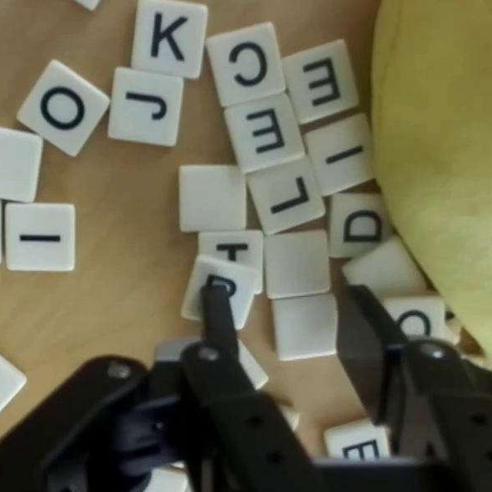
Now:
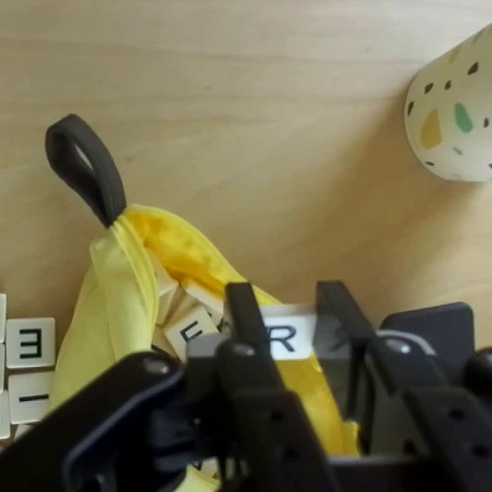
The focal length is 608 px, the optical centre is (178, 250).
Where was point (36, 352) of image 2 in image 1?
[331, 92]
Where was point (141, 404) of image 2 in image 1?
on the gripper
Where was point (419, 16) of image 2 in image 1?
out of view
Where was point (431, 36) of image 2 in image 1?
out of view
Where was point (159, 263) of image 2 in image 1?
out of view
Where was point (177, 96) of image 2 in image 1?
out of view
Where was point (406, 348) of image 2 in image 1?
on the gripper
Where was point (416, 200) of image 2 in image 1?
out of view
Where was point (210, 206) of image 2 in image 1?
out of view
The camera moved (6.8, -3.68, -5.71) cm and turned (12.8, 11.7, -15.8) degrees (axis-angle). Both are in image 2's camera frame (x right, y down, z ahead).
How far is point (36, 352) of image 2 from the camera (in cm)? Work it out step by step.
Match in image 1: (331, 92)
Lens distortion: small
Corrected for the turn = (331, 92) rotated by (-12.8, -11.7, 15.8) degrees = (219, 261)
Disparity in x = 219 - 36 = 183 px
Pixels from centre = 219 - 178 = 41 px
Depth = (focal length * move right - pixels from centre * move ahead) / disparity = (608 * 6.8 - 41 * (-5.71)) / 183 = (4134.4 - (-234.11)) / 183 = 4368.51 / 183 = 23.9 cm
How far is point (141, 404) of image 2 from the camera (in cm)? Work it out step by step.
Match in image 1: it moves with the camera, so can't triangulate
Depth by eye ≈ 10.8 cm
